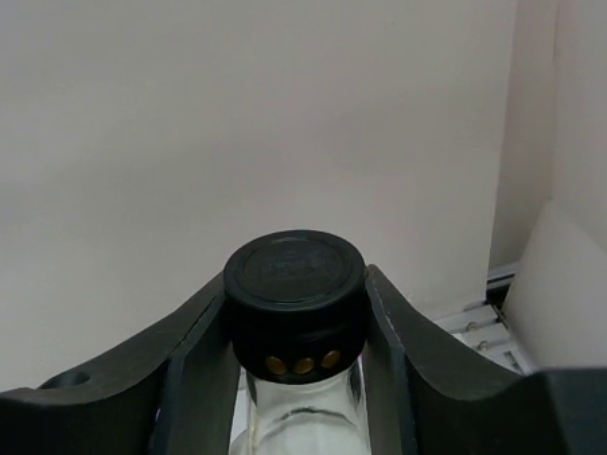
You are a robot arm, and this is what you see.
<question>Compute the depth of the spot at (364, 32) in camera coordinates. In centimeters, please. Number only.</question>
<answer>43.2</answer>
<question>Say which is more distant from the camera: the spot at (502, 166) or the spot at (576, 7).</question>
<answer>spot at (502, 166)</answer>
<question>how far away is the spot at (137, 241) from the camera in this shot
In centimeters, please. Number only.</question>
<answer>50.5</answer>
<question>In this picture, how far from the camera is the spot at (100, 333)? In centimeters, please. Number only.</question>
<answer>56.2</answer>
